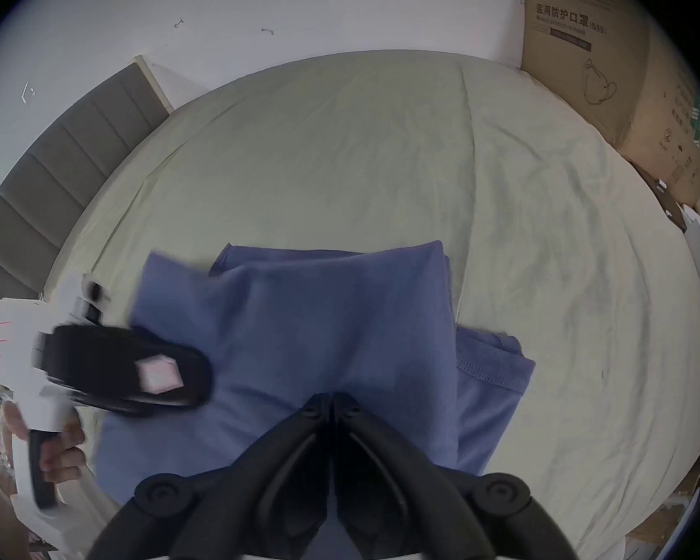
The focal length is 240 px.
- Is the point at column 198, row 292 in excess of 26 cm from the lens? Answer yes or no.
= No
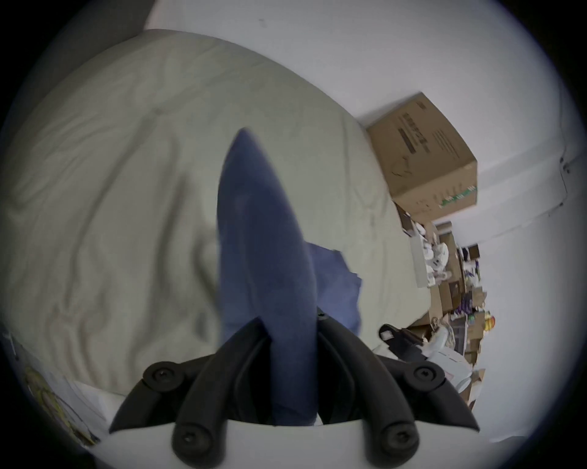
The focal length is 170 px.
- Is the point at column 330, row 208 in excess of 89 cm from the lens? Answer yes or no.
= No
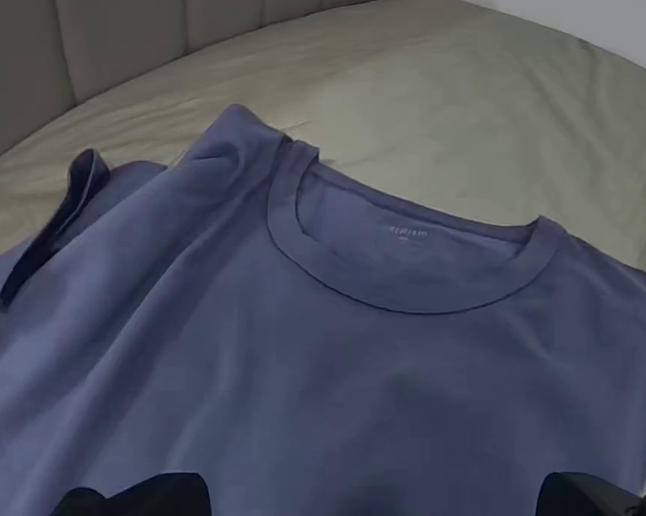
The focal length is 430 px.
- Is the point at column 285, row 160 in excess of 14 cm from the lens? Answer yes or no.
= Yes
